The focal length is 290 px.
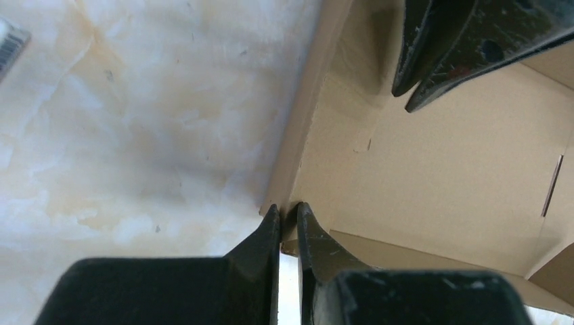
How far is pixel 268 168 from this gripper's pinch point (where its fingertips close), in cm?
6.1

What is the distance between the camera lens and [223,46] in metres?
0.190

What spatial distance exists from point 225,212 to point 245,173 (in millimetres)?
31

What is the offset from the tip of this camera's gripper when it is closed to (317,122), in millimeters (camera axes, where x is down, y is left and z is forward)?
(-41, -14, 8)

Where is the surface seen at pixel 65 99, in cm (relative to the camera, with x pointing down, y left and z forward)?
(-3.7, 13.5, 17.3)

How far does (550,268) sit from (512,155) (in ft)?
0.427

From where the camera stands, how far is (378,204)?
0.759 ft

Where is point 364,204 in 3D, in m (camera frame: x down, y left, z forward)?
(0.032, -0.056, 0.228)

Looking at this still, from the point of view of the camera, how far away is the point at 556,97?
0.846 feet

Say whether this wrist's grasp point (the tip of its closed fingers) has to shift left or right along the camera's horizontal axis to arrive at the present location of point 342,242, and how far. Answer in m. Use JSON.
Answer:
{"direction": "right", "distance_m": 0.038}

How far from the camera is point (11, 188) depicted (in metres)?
0.171

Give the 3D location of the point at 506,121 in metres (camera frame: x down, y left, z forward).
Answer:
(-0.035, -0.185, 0.249)

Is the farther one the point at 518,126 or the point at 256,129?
the point at 518,126

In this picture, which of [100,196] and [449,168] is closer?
[100,196]

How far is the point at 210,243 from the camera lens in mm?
202

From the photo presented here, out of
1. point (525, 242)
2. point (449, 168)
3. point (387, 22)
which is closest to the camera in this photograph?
point (387, 22)

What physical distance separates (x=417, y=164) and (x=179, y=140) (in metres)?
0.181

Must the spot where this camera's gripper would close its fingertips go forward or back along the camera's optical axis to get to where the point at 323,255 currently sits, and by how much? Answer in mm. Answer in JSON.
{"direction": "back", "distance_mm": 73}

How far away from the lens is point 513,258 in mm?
279

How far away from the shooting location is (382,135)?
0.223m

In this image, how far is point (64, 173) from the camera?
0.177m

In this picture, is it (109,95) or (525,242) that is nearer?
(109,95)

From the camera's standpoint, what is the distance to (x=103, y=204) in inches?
7.23

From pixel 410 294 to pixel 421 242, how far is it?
246mm

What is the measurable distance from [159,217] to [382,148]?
6.56 inches

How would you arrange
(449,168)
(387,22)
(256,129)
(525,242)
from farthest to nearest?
(525,242) → (449,168) → (256,129) → (387,22)

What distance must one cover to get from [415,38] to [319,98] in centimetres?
5.3
